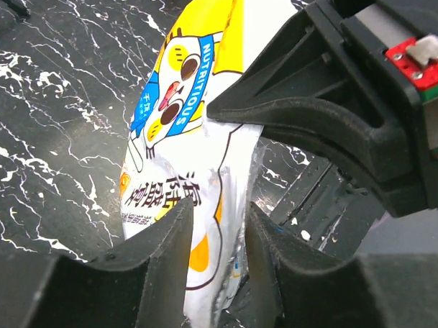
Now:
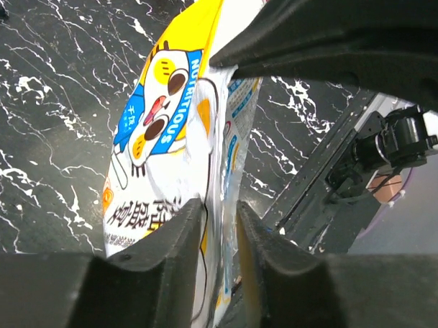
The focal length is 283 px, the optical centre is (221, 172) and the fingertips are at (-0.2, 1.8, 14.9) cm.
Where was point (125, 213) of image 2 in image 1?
[141, 194]
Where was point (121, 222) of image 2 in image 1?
[138, 202]
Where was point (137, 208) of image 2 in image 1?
[153, 189]
